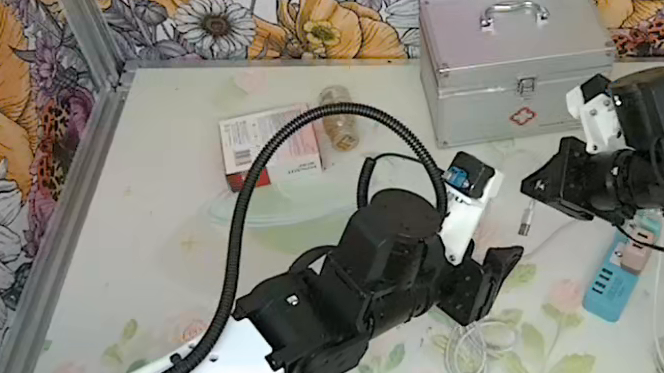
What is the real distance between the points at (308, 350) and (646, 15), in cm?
86.6
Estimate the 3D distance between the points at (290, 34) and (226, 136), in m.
0.233
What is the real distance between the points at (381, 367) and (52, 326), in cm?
42.4
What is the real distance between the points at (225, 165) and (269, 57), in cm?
27.6
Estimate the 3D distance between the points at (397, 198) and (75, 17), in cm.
81.9
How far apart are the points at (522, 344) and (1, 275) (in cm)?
67.1
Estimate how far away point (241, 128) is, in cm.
109.9
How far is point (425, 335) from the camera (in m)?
0.938
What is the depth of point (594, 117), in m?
0.785
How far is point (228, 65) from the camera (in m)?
1.283
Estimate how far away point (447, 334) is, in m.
0.940
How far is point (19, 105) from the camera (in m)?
1.020
